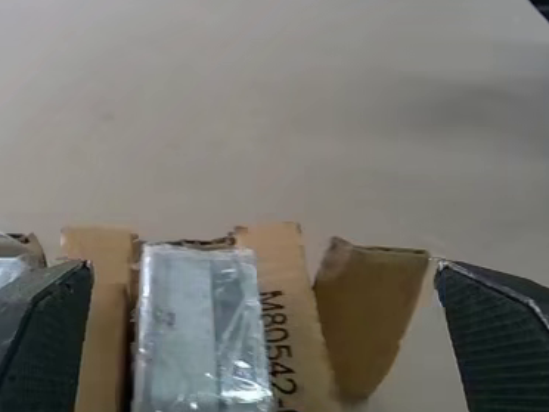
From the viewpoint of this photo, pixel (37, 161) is 23.4 cm away.
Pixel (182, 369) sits 11.1 cm from the camera.
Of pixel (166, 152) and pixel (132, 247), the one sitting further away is pixel (166, 152).
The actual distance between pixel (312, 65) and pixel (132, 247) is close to 20.4 cm.
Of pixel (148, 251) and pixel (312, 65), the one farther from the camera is pixel (312, 65).
